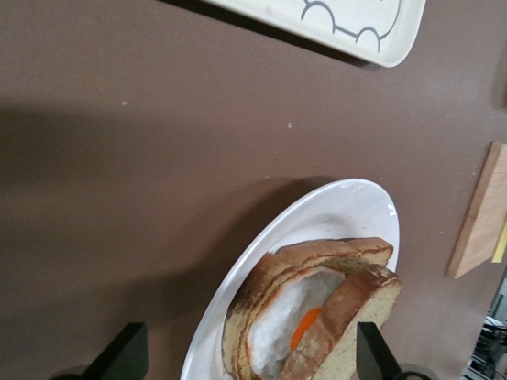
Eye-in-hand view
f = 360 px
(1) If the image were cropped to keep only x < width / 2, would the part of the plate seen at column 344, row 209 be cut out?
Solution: Yes
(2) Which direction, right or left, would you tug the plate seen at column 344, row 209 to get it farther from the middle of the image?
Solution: Right
